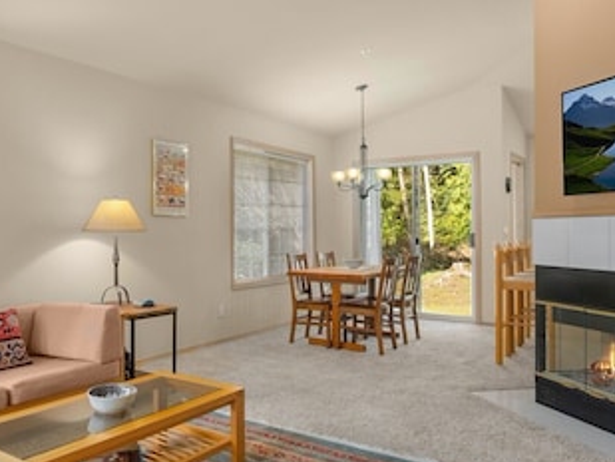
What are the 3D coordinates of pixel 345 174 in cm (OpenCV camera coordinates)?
(34, -58, 615)

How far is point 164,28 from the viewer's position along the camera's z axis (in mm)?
4025

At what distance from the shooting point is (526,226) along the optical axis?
27.3 feet

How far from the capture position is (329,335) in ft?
19.0

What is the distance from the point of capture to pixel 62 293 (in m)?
4.03

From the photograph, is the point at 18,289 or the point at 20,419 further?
the point at 18,289

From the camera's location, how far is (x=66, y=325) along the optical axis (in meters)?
3.35

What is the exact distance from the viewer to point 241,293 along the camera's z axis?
6.14 metres

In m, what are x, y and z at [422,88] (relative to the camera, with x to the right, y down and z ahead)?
(1.25, -1.63, 7.03)

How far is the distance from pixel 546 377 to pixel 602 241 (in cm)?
92

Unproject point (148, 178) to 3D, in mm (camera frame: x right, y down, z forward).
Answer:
(-1378, -453, 4835)

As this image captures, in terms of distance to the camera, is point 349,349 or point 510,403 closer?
point 510,403

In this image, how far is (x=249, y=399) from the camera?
386cm

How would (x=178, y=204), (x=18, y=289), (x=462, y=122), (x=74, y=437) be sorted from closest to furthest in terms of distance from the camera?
(x=74, y=437), (x=18, y=289), (x=178, y=204), (x=462, y=122)

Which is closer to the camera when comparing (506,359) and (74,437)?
(74,437)

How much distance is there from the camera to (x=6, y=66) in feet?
11.8

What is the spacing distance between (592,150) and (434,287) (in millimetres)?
4348

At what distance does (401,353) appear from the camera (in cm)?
551

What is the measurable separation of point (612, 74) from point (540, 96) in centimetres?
60

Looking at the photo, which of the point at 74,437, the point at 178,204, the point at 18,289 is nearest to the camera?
the point at 74,437

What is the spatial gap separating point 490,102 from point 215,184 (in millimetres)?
3546

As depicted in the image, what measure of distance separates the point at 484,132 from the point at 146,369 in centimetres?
488

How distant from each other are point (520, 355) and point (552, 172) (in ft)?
6.93
